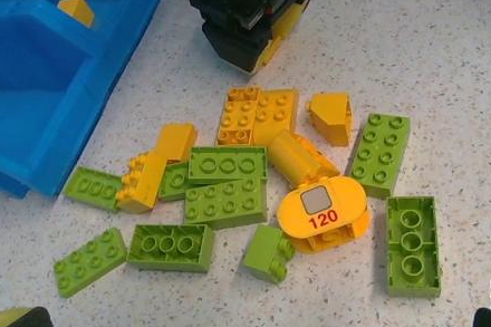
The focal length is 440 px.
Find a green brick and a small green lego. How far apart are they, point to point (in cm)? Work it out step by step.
Green brick: pixel (103, 255), depth: about 36.6 cm
Small green lego: pixel (162, 247), depth: about 33.9 cm
Gap across the image: about 5.7 cm
Depth gap = 36.6 - 33.9 = 2.7 cm
Total distance = sqrt(gap across the image^2 + depth gap^2) = sqrt(5.7^2 + 2.7^2) = 6.3 cm
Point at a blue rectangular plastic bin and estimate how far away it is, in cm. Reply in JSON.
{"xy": [6, 79], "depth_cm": 51.7}
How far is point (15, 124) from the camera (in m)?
0.500
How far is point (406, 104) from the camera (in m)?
0.360
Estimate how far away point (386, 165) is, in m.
0.317
